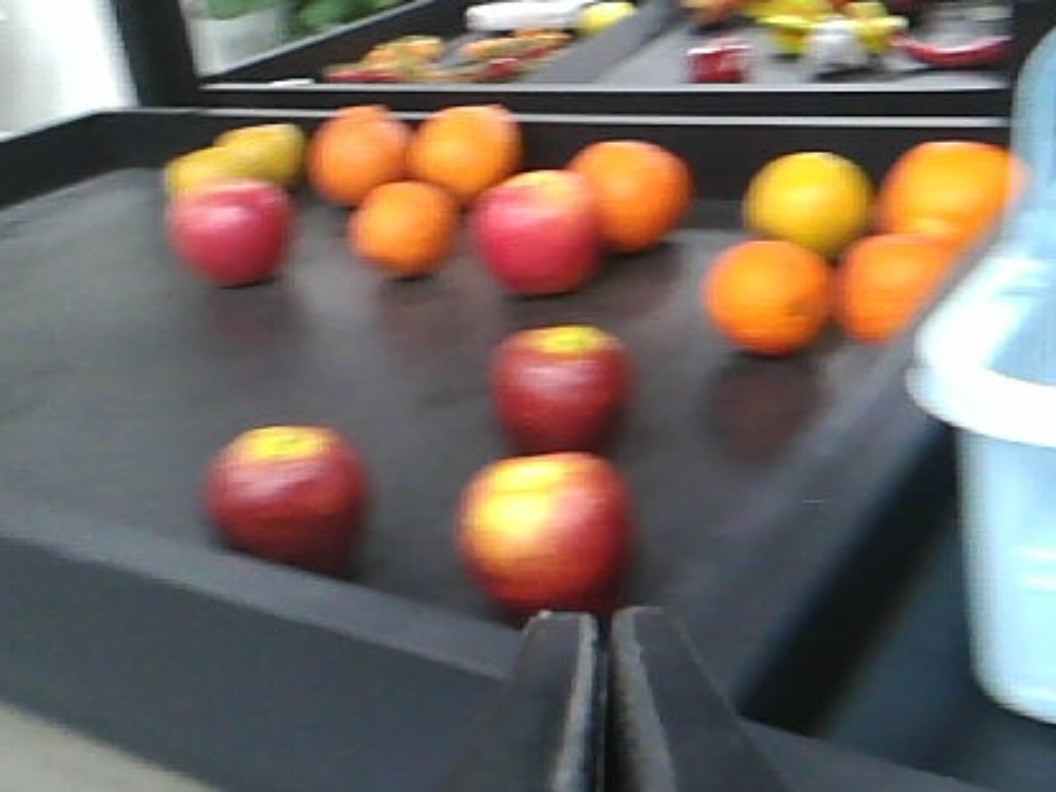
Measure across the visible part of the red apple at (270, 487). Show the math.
Physical size ≈ 7.6 cm
Endpoints: (206, 473), (365, 509)
Size in the image = √((365 − 206)² + (509 − 473)²) = 163 px
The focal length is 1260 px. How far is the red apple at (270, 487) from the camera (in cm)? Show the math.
Depth = focal length × physical size / size in the image = 1260 × 7.6 / 163 = 58.7 cm
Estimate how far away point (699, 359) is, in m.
0.825
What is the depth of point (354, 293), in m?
1.033
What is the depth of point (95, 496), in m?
0.759
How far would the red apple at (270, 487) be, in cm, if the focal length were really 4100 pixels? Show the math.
Depth = focal length × physical size / size in the image = 4100 × 7.6 / 163 = 191.2 cm
